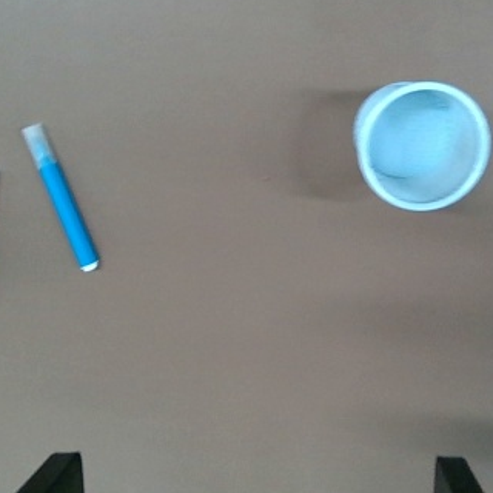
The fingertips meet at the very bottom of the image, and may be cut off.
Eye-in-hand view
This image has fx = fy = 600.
remaining gripper advance to the pale blue cup at (421, 145)?
35.9 cm.
The pale blue cup at (421, 145) is the target. How far do I shift sideways and vertically to align?
Right: 11.3 cm, then up: 11.1 cm.
